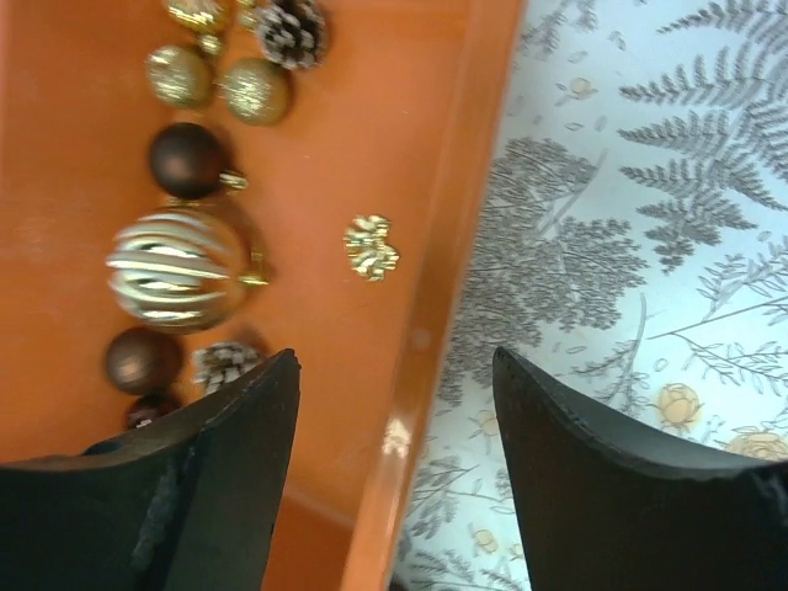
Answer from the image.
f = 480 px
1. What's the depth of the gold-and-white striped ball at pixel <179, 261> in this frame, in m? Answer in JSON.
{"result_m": 0.259}
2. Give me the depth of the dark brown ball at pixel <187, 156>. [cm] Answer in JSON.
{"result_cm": 28.8}
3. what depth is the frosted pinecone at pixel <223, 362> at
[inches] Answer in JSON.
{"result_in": 11.3}
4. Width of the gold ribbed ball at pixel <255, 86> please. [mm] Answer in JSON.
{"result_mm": 38}
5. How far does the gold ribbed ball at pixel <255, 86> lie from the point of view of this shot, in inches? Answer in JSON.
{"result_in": 10.8}
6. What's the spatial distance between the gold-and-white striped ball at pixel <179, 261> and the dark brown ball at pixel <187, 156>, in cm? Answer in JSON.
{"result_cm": 7.2}
